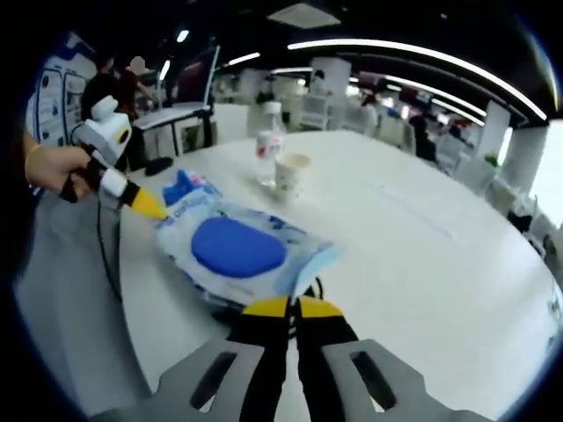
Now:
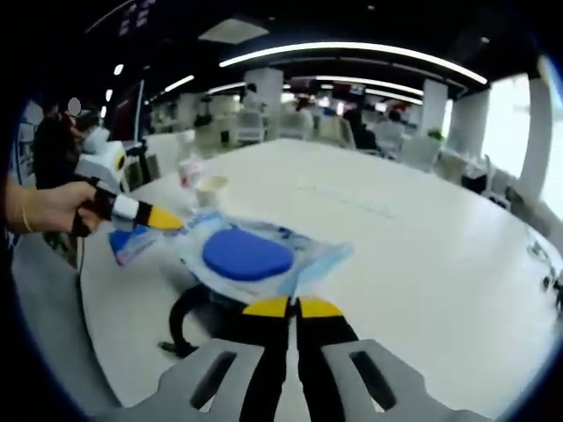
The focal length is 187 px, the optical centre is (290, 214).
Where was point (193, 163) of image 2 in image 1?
[273, 136]
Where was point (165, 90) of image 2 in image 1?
[229, 63]
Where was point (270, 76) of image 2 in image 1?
[338, 66]
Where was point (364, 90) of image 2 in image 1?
[430, 98]
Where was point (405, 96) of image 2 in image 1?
[468, 113]
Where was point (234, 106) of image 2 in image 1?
[297, 90]
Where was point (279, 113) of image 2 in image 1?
[344, 105]
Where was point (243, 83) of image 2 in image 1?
[309, 68]
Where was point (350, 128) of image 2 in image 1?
[414, 135]
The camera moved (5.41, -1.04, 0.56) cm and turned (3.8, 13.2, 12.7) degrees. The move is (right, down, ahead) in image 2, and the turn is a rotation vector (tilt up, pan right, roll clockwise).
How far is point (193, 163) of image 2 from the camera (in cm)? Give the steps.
Same point in image 1: (273, 136)
Lens distortion: too large to triangulate
Depth ≈ 32.6 cm
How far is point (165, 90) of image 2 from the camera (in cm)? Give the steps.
Same point in image 1: (229, 63)
Lens distortion: too large to triangulate
Depth ≈ 375.6 cm
